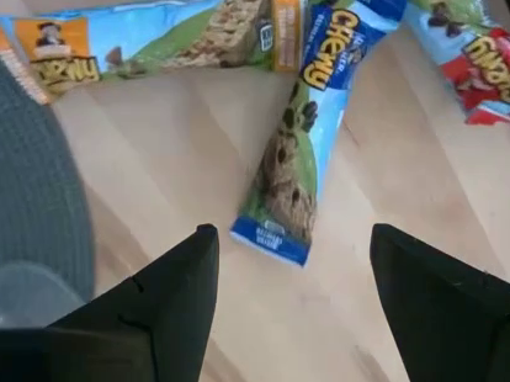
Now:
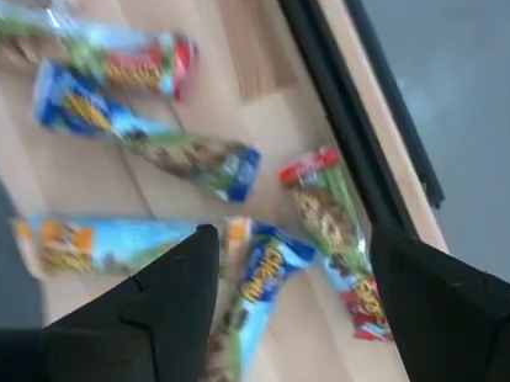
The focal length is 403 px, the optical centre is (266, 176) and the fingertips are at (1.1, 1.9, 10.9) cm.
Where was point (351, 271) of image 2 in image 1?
[464, 27]
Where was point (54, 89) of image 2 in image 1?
out of view
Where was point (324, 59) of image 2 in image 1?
out of view
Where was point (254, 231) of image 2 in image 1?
out of view
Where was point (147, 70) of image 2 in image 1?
out of view
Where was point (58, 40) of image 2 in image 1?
out of view
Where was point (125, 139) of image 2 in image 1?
out of view
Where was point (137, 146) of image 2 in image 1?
out of view
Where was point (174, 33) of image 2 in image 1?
out of view
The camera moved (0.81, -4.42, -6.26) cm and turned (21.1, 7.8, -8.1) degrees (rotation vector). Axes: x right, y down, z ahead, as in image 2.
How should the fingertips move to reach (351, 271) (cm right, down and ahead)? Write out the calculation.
In image 1: (464, 27)
Lens distortion: small
With the camera's turn undone = (464, 27) rotated by (-21.1, -7.8, 8.1) degrees = (399, 207)
Parallax in y = 207 - 271 = -64 px
Pixels from centre = 207 - 176 = 31 px
Depth = (focal length * move down - pixels from centre * move ahead) / parallax = (403 * (-4.42) - 31 * (-6.26)) / (-64) = (-1781.26 - (-194.06)) / (-64) = -1587.2 / (-64) = 24.8 cm
Right of the camera = (x - centre x) * depth / focal length = (351 - 266) * 24.8 / 403 = 5.2 cm
Down from the camera = (y - centre y) * depth / focal length = (271 - 176) * 24.8 / 403 = 5.8 cm
From the fingertips = (right, down, depth) - fingertips = (5.2, 5.8, 24.8) - (1.1, 1.9, 10.9) = (4.1, 3.9, 13.9) cm
Between the fingers? no
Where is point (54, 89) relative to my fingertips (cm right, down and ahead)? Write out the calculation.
In image 1: out of view, so can't triangulate
Depth by eye: about 22.5 cm
Right of the camera = (x - centre x) * depth / focal length = (54 - 266) * 22.5 / 403 = -11.8 cm
Down from the camera = (y - centre y) * depth / focal length = (89 - 176) * 22.5 / 403 = -4.9 cm
From the fingertips = (right, down, depth) - fingertips = (-11.8, -4.9, 22.5) - (1.1, 1.9, 10.9) = (-12.9, -6.8, 11.6) cm
Between the fingers? no
